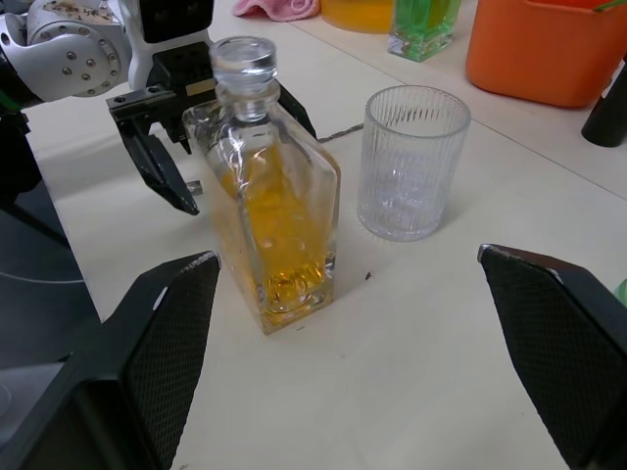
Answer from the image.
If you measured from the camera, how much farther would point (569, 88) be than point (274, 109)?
8.7 in
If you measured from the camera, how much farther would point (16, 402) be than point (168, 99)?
4.6 in
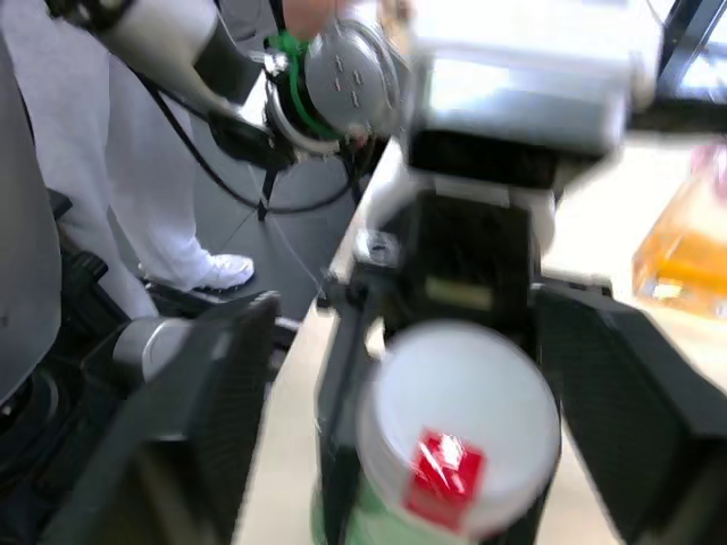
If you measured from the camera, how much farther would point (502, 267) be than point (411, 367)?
1.1 in
